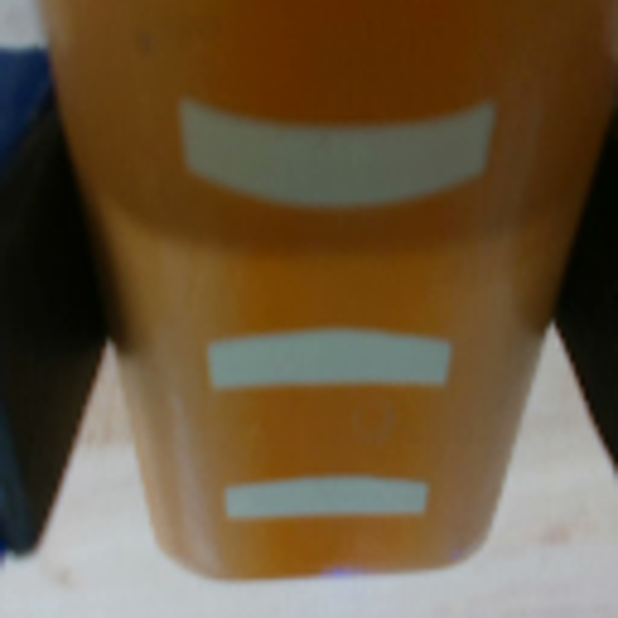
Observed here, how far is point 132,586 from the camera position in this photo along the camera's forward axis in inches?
5.26

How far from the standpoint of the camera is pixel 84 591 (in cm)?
13.4

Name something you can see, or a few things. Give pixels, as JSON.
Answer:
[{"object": "toast", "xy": [325, 292]}]

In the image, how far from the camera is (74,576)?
0.131 metres

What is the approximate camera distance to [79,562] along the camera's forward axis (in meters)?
0.129

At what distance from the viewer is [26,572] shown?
0.425 feet

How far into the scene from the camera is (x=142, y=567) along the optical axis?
0.130 m
